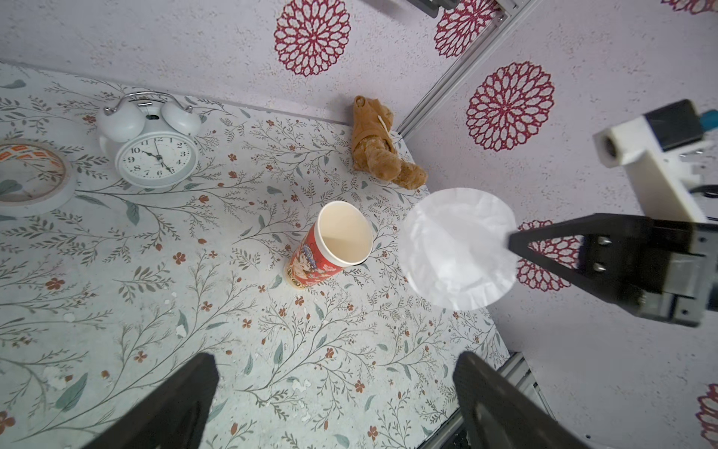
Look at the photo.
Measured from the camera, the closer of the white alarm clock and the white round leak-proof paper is the white round leak-proof paper.
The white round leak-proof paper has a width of 10.2 cm.
